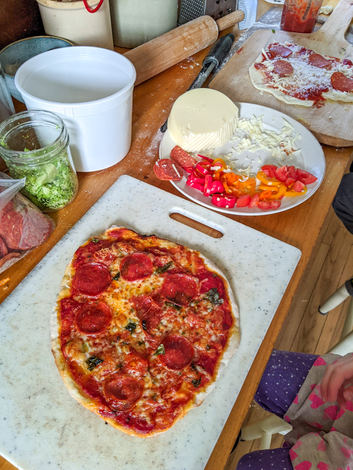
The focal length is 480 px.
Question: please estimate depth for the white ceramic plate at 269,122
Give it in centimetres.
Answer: Around 80.8 centimetres.

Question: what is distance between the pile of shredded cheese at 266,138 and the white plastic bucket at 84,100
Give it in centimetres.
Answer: Around 29.6 centimetres.

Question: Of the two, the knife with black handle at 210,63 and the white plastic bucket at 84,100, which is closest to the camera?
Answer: The white plastic bucket.

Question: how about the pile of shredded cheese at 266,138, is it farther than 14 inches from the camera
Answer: Yes.

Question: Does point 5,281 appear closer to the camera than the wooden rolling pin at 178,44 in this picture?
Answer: Yes.

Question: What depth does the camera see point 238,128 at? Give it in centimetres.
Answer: Around 79.8 centimetres.

